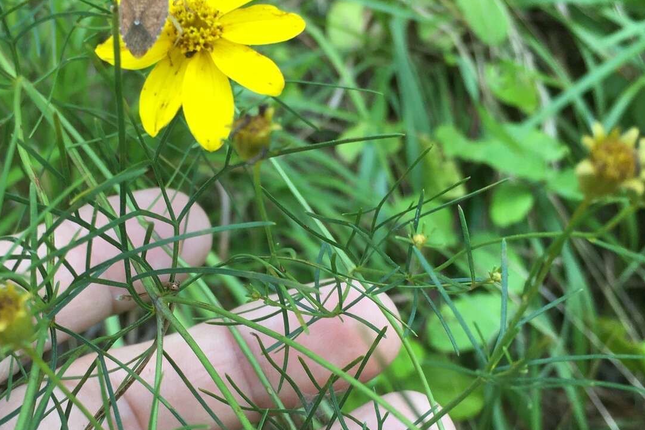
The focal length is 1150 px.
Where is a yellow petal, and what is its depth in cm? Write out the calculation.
Position in the image: (207, 101)
Opposite edges: (200, 53), (214, 149)
Size in pixels = √((214 − 200)² + (149 − 53)²) = 97 px
True size ≈ 1.5 cm
Distance = focal length × true size ÷ size in pixels = 1150 × 1.5 ÷ 97 = 17.8 cm
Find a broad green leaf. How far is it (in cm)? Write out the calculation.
Position in the image: (505, 148)
Opposite edges: (434, 135), (561, 158)
Size in pixels = √((561 − 434)² + (158 − 135)²) = 129 px
True size ≈ 2.9 cm
Distance = focal length × true size ÷ size in pixels = 1150 × 2.9 ÷ 129 = 25.9 cm
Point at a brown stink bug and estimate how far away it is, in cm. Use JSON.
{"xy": [146, 5], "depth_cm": 16.2}
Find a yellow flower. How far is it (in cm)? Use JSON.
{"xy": [209, 52], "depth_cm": 17.5}
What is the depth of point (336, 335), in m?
0.210
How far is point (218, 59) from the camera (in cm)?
17.5
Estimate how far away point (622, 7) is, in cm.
27.3
